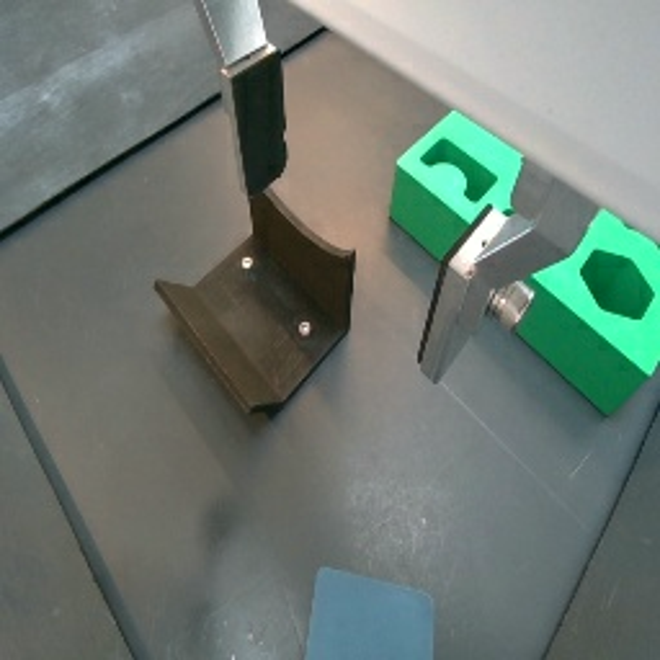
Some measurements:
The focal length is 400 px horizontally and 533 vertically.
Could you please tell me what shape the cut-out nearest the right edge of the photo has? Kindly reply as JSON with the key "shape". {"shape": "hexagon"}
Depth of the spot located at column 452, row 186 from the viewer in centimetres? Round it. 35
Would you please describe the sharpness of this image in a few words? Slightly soft and low-resolution
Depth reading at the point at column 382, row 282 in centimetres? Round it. 37
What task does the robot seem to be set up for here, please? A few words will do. Possibly sorting or inserting shaped parts
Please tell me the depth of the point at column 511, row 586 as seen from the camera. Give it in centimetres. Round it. 26
